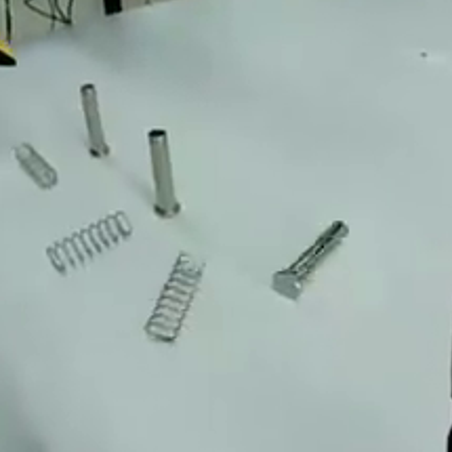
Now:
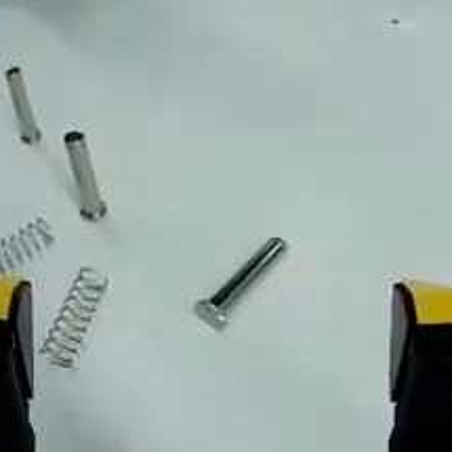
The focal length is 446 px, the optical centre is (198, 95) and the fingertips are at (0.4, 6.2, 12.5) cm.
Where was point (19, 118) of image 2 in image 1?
[89, 132]
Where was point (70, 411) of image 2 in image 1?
[164, 379]
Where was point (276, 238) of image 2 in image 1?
[339, 221]
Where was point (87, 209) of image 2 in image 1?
[161, 206]
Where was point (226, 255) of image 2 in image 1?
[296, 238]
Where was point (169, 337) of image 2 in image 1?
[251, 307]
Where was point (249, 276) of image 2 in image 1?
[319, 253]
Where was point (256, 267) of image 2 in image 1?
[324, 246]
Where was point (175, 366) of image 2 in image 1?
[259, 332]
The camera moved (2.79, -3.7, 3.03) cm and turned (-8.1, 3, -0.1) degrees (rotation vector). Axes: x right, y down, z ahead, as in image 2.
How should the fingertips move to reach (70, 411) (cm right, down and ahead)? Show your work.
In image 1: (164, 379)
Lens distortion: too large to triangulate
Depth by eye ≈ 15.1 cm
Right of the camera ≈ -5.5 cm
Down from the camera ≈ 13.7 cm
Offset = (right, down, depth) - fingertips = (-5.5, 13.7, 15.1) - (0.4, 6.2, 12.5) = (-5.9, 7.5, 2.6) cm
Would the fingertips close on that exact spot? no
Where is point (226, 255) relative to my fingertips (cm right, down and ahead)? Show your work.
In image 1: (296, 238)
Lens distortion: noticeable, but triangulation still works here
Corrected for the turn = (296, 238) rotated by (8.1, -3, 0.1) degrees = (269, 170)
Parallax in y = 170 - 255 = -85 px
Pixels from centre = 170 - 95 = 75 px
Depth = (focal length × move down - pixels from centre × move ahead) / parallax = (446 × (-3.7) - 75 × 3.03) / (-85) = (-1650.2 - 227.25) / (-85) = -1877.45 / (-85) = 22.1 cm
Right of the camera ≈ 1.4 cm
Down from the camera ≈ 8.3 cm
Offset = (right, down, depth) - fingertips = (1.4, 8.3, 22.1) - (0.4, 6.2, 12.5) = (1.0, 2.1, 9.6) cm
Would the fingertips close on that exact spot? no
